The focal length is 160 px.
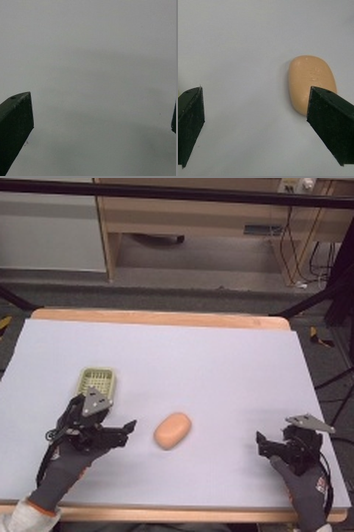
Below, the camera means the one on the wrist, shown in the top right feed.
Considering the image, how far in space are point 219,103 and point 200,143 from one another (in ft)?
0.18

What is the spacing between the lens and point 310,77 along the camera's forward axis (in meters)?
0.21

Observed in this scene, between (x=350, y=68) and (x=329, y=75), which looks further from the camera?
(x=350, y=68)

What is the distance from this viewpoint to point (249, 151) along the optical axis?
170mm

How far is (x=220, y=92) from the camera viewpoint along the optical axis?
0.675ft

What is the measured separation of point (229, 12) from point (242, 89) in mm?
182

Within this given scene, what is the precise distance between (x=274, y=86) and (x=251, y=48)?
78mm

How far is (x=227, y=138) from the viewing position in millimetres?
173

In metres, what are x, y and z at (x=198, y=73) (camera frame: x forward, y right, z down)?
(0.217, -0.097, -0.021)

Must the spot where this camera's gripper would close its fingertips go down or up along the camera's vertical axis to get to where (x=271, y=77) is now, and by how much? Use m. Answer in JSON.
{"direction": "up", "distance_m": 0.023}

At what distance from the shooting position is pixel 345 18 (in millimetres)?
328

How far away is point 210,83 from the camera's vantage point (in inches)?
8.29

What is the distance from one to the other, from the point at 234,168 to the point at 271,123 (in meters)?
0.06

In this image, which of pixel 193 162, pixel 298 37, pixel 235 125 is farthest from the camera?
pixel 298 37

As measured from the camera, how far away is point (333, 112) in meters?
0.08

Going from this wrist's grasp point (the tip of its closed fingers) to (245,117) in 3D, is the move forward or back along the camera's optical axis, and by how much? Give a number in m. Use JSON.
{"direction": "forward", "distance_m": 0.077}

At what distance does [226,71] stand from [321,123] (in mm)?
165

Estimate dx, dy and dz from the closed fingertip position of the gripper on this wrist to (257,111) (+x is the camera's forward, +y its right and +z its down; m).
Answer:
(0.084, -0.002, 0.021)

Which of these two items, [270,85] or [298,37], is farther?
[298,37]

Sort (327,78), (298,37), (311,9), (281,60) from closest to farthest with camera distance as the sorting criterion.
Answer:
(327,78), (281,60), (298,37), (311,9)

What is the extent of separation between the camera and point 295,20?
0.31 m

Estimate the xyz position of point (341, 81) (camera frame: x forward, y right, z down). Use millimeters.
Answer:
(241, 103, -10)

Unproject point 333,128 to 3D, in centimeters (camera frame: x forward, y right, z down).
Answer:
(8.4, 3.2, 2.0)

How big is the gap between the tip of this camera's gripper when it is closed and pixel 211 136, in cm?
9.1

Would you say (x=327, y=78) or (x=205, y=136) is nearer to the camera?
(x=205, y=136)

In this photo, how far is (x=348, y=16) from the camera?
0.33m
